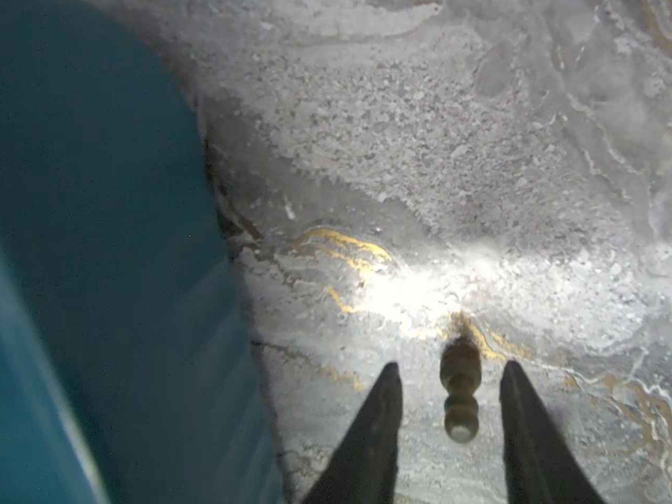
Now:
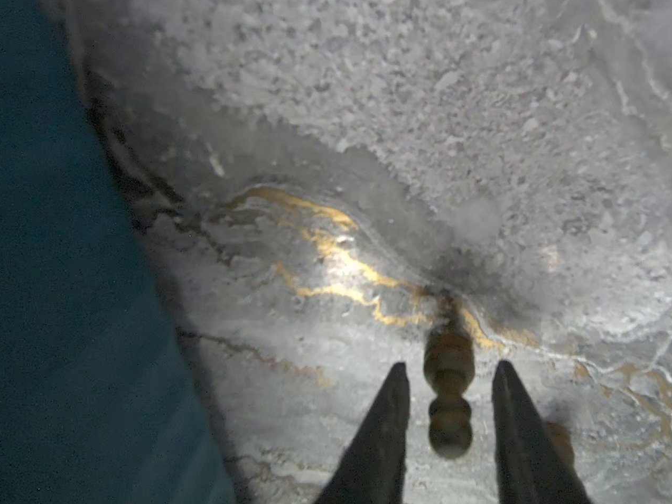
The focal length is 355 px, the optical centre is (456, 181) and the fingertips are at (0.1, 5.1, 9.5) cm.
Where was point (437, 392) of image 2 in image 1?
[451, 391]
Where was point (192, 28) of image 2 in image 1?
[281, 117]
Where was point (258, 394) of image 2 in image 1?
[305, 395]
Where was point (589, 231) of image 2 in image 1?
[570, 263]
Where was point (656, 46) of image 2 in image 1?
[612, 126]
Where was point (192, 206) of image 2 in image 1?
[269, 242]
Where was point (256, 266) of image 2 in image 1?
[312, 288]
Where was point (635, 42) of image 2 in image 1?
[596, 123]
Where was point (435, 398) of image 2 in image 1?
[449, 395]
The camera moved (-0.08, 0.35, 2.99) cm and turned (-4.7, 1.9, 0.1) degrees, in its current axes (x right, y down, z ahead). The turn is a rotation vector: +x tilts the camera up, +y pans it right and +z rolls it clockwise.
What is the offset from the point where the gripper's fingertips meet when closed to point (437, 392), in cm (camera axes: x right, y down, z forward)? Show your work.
Same point in image 1: (451, 391)
Lens distortion: small, but non-square pixels can throw off triangulation
Depth ~ 9.1 cm
Right of the camera ~ -0.5 cm
Down from the camera ~ 5.0 cm
From the fingertips = (right, down, depth) - fingertips = (-0.5, 5.0, 9.1) - (0.1, 5.1, 9.5) = (-0.6, -0.1, -0.4) cm
Would closing now pinch that exact spot? yes
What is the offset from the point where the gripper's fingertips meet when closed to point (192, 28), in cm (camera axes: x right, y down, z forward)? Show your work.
Same point in image 1: (281, 117)
Lens distortion: small
Corrected for the turn = (281, 117) rotated by (4.7, -1.9, -0.1) degrees = (263, 85)
Shift in x = 263 - 192 = 71 px
Pixels from centre = 263 - 456 = -193 px
Depth = (focal length * move right - pixels from centre * move ahead) / shift = (355 * (-0.08) - (-193) * 2.99) / 71 = (-28.4 - (-577.07)) / 71 = 548.67 / 71 = 7.7 cm
Right of the camera ~ -5.7 cm
Down from the camera ~ -3.1 cm
From the fingertips = (right, down, depth) - fingertips = (-5.7, -3.1, 7.7) - (0.1, 5.1, 9.5) = (-5.8, -8.2, -1.8) cm
Would closing now pinch that exact spot? no
